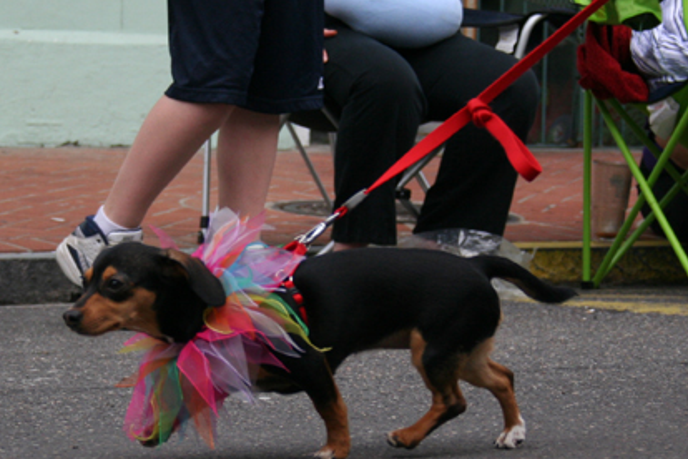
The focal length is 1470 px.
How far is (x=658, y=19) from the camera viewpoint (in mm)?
5196

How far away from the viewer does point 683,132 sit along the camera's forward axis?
5350 mm

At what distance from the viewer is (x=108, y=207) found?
416 centimetres

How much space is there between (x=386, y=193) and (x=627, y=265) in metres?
1.56

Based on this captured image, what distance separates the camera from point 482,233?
16.5ft

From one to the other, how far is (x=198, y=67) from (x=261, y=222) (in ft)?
3.27

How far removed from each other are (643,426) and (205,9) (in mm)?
1597

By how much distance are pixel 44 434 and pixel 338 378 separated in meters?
0.92

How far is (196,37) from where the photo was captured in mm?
3942

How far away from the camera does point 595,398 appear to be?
11.6ft

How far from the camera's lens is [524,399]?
3559mm

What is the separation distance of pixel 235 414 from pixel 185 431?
52 cm

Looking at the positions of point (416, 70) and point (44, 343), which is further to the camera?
point (416, 70)

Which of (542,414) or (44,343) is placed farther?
(44,343)

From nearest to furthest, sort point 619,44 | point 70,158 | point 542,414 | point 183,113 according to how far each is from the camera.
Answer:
point 542,414
point 183,113
point 619,44
point 70,158

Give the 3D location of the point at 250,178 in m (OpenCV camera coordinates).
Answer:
(-0.26, -0.14, 4.11)

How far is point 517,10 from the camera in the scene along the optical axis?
1032 cm

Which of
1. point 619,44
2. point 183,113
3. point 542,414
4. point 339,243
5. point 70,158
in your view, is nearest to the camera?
point 542,414

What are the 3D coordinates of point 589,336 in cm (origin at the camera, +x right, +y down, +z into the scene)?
(74, 33, 446)

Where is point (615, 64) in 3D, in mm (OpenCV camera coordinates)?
(1004, -610, 5512)

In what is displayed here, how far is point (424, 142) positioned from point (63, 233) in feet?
8.55

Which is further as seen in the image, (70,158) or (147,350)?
(70,158)

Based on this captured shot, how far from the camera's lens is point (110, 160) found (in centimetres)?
829
